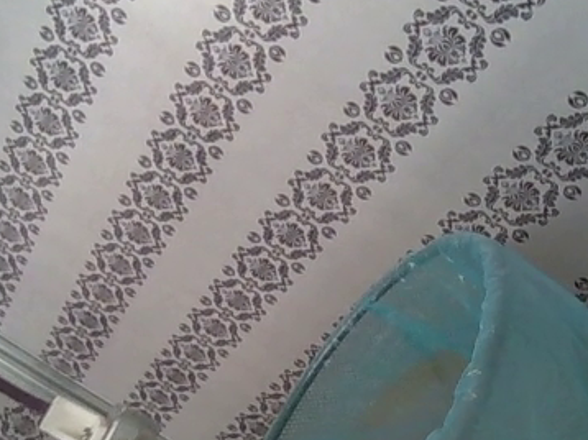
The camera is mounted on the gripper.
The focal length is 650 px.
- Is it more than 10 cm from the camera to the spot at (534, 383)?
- yes
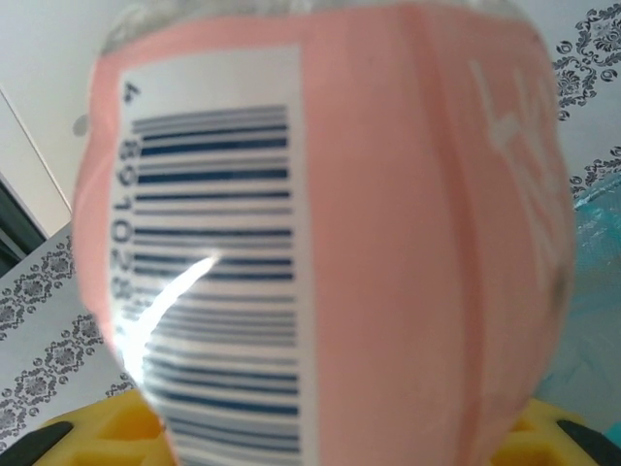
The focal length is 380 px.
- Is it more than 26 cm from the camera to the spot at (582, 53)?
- yes
